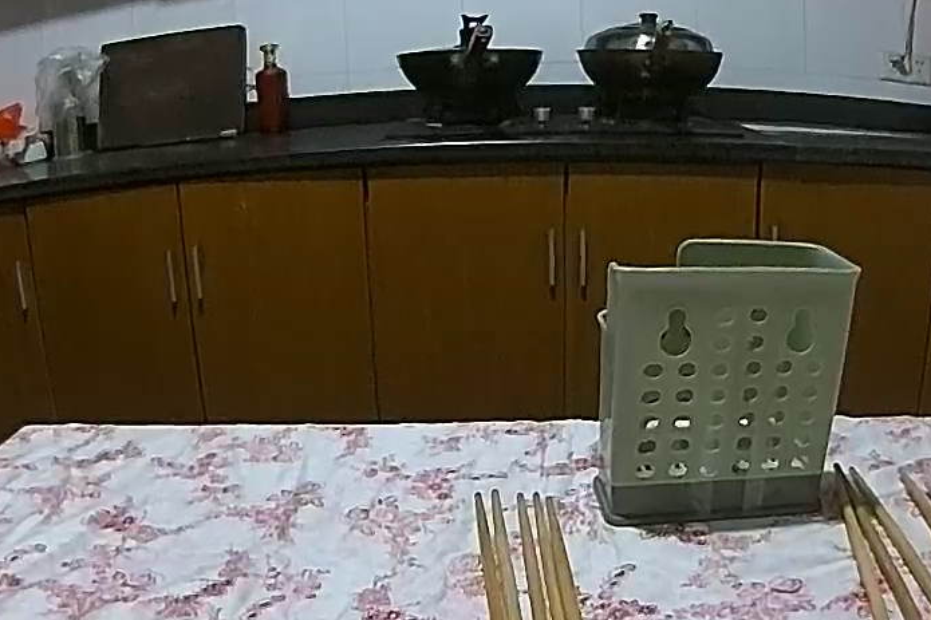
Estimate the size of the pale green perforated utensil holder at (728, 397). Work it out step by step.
Real size: about 16.0 cm
Opposite edges: (722, 520), (732, 241)
Apparent size = sqrt((732 - 722)^2 + (520 - 241)^2) = 279 px
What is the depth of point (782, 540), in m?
0.434
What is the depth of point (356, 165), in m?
1.538
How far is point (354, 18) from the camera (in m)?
1.956
